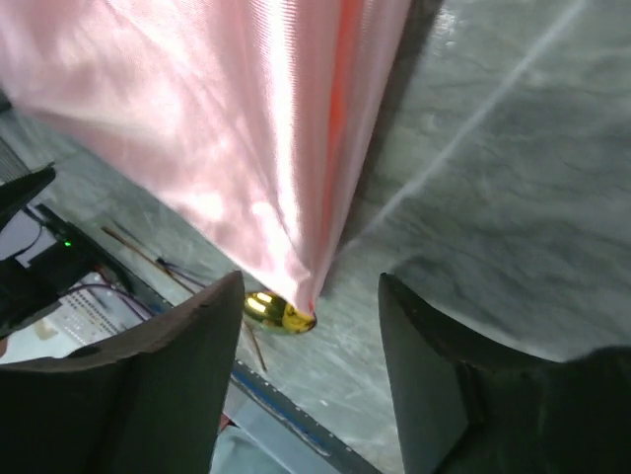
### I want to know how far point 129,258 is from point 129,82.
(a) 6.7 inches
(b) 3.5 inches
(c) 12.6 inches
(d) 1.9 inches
c

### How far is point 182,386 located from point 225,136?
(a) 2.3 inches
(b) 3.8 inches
b

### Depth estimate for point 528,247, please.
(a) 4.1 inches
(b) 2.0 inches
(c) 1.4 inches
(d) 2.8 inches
a

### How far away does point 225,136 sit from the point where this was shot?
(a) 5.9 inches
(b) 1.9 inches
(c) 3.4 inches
a

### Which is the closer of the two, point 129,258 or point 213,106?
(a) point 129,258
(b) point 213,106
b

